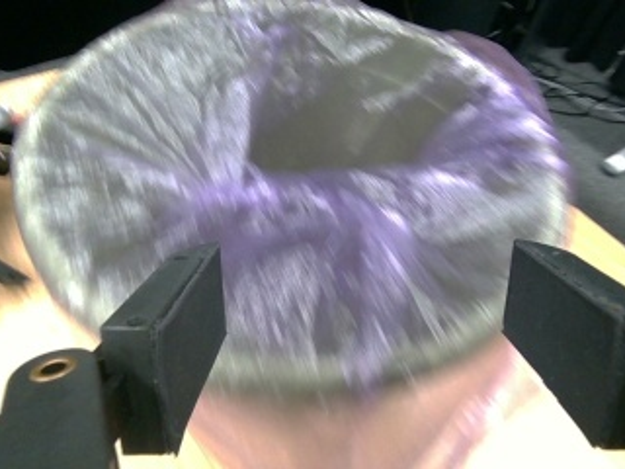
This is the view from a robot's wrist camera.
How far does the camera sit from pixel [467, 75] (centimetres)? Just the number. 22.0
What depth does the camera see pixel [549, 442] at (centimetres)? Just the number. 29.8
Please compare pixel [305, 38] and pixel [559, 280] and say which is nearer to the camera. pixel [559, 280]
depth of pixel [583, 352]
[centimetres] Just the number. 7.2
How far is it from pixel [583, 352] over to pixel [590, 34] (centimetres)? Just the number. 218.9
